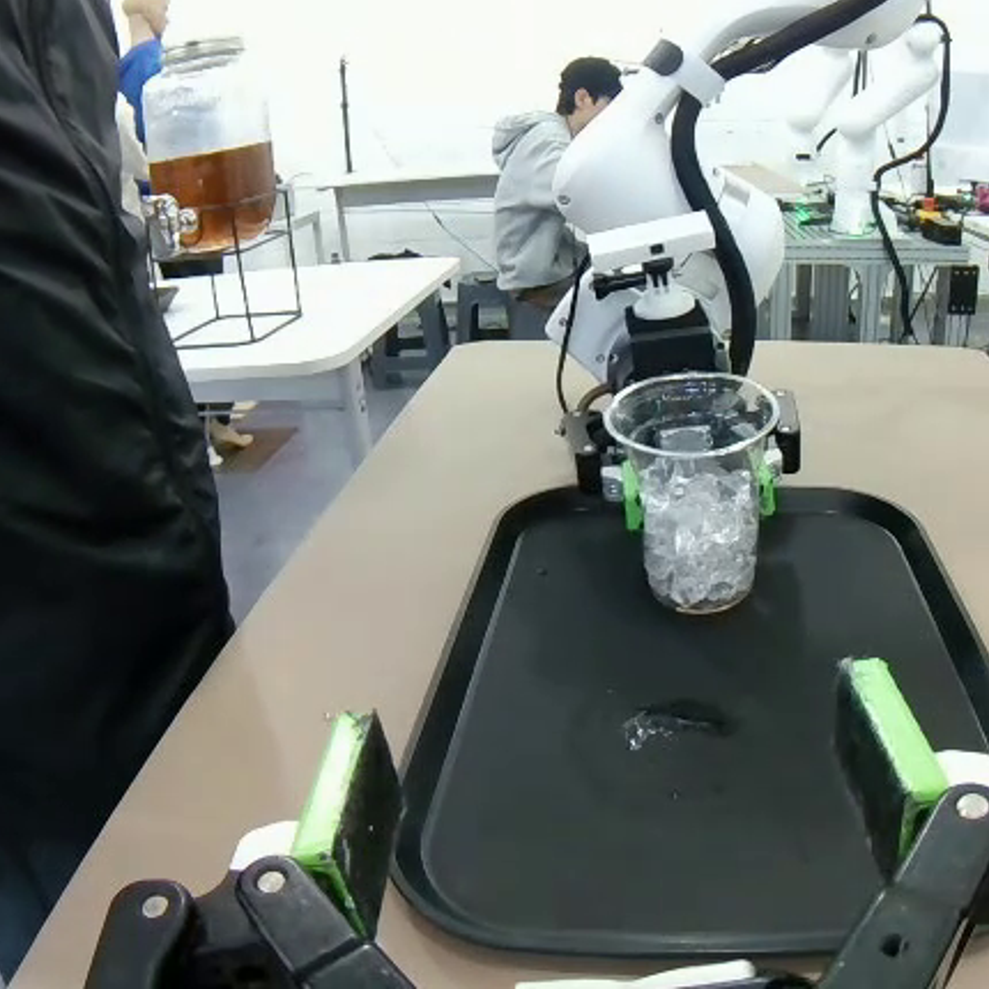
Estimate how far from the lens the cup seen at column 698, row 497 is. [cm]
40.4 cm.
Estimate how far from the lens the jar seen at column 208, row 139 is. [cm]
85.6 cm.
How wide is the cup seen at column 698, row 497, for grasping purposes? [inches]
3.3 in.
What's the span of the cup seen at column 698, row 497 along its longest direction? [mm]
130 mm.
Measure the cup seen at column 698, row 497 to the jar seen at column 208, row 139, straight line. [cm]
77.6 cm.
